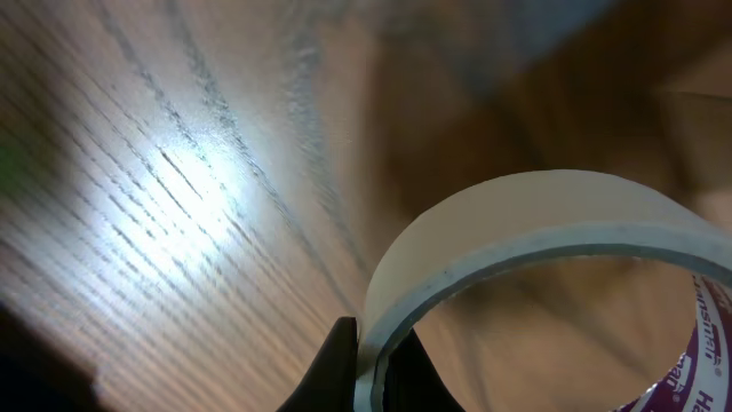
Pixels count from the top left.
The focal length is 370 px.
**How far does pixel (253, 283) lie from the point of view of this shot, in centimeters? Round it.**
14 centimeters

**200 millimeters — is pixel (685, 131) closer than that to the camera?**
Yes

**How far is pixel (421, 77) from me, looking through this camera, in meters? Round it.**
0.11 meters

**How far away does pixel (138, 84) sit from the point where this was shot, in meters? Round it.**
0.11 meters

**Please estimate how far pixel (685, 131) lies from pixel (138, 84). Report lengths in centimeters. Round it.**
17 centimeters

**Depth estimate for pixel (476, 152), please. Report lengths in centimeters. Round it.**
12 centimeters

